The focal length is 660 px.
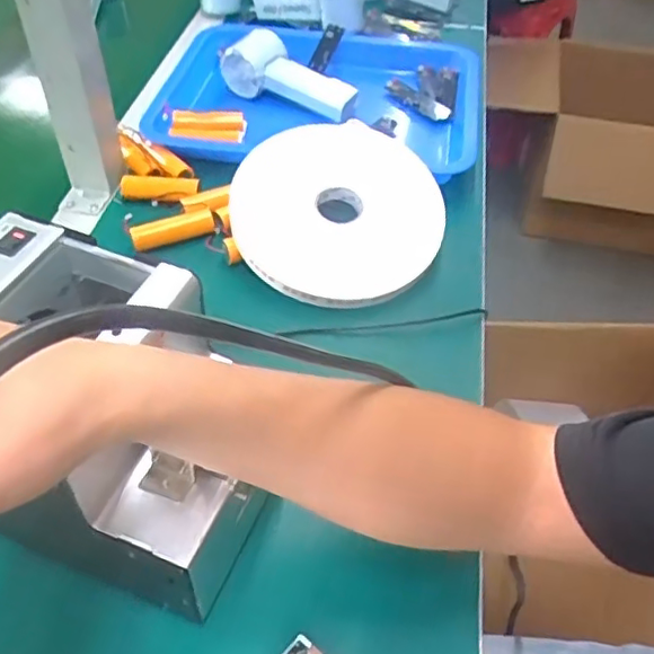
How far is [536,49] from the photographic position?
1.705 meters

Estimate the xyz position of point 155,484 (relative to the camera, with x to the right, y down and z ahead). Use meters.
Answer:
(-0.089, 0.081, 0.342)

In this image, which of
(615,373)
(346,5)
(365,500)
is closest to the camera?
(365,500)

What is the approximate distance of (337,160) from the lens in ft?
1.901

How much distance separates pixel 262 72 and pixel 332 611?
0.557m

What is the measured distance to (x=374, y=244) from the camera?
0.555 meters

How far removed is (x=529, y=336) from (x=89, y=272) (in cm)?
84.0

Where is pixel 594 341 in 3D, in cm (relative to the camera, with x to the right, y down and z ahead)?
(43.6, 2.3, 107.8)

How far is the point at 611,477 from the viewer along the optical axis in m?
0.321

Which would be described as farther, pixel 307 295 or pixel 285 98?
pixel 285 98

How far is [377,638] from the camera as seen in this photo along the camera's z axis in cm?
36.3

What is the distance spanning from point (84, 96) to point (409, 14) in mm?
534

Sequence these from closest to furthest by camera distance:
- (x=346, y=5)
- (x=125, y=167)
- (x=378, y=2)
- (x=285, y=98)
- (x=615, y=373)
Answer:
(x=125, y=167)
(x=285, y=98)
(x=346, y=5)
(x=378, y=2)
(x=615, y=373)

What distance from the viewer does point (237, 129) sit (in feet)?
2.195

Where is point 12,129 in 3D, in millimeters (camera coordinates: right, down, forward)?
(-722, -455, 1523)

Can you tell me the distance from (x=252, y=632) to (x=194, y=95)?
70.0 cm

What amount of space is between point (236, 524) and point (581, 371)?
2.967ft

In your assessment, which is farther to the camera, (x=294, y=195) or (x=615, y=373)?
(x=615, y=373)

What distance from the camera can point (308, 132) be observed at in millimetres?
590

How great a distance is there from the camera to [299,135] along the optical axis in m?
0.587

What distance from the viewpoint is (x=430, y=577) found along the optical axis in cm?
37.3

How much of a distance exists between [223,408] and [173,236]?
1.083 feet

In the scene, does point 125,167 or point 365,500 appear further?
point 125,167
